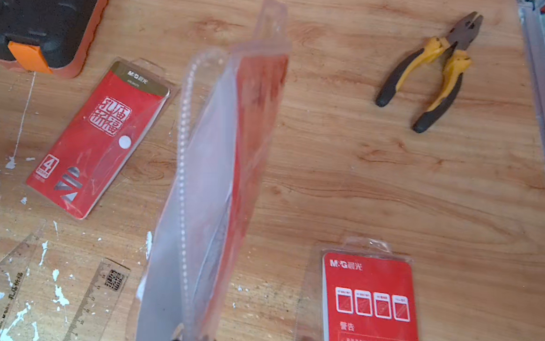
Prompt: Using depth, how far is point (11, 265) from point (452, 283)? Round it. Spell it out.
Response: forty-one centimetres

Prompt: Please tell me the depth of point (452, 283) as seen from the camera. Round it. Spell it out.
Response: thirty-three centimetres

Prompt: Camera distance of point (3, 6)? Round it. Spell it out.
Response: twenty-seven centimetres

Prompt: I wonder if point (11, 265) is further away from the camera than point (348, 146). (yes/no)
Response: no

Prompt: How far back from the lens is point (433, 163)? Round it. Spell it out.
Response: thirty-seven centimetres

